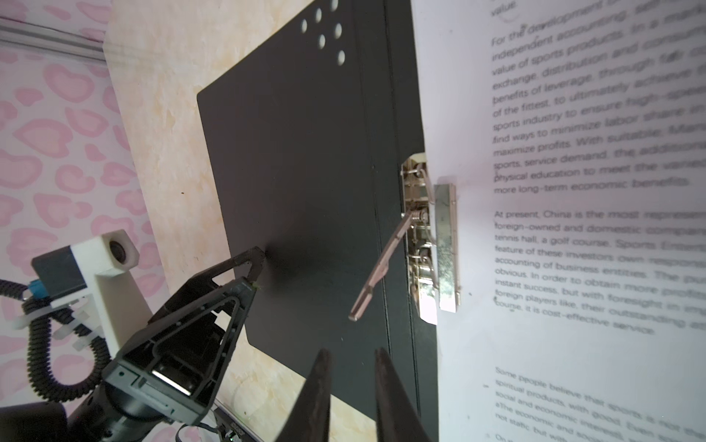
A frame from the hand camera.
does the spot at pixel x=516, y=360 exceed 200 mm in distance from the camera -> No.
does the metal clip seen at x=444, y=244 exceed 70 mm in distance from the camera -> Yes.
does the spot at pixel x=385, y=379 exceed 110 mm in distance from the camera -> No.
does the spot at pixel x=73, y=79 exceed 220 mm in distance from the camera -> Yes.
